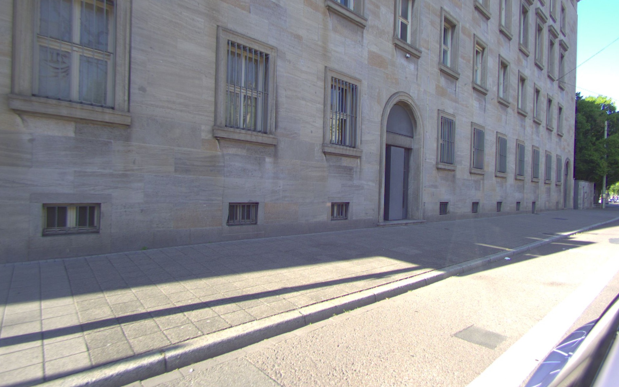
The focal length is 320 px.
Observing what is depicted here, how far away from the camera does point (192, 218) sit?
6.89 m

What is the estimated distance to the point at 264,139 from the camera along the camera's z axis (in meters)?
7.91

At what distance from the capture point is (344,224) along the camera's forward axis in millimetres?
10020

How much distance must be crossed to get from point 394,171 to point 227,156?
697cm

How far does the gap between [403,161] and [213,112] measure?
312 inches

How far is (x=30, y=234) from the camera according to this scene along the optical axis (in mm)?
5158

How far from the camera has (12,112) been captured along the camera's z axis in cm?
497

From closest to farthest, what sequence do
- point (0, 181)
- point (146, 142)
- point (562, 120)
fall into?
point (0, 181) → point (146, 142) → point (562, 120)

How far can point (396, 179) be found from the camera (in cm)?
1221

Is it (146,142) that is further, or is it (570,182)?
(570,182)

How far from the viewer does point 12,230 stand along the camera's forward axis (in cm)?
500

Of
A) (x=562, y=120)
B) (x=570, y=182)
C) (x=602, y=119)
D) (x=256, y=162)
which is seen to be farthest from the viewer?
(x=602, y=119)

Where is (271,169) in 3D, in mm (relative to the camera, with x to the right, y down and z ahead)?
(-980, -581, 8187)

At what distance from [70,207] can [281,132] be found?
4.78 meters

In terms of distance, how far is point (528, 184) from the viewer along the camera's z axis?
854 inches

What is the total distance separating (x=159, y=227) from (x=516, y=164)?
2100cm

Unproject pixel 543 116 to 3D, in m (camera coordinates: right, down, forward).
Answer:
(16.90, -5.33, 23.43)

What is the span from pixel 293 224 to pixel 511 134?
17015 mm

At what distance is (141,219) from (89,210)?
86 cm

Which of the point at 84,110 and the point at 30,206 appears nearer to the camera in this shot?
the point at 30,206

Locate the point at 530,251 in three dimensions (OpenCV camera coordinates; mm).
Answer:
(5960, 1496, 8805)

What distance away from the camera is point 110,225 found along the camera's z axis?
231 inches

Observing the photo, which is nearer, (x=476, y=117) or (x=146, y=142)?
(x=146, y=142)
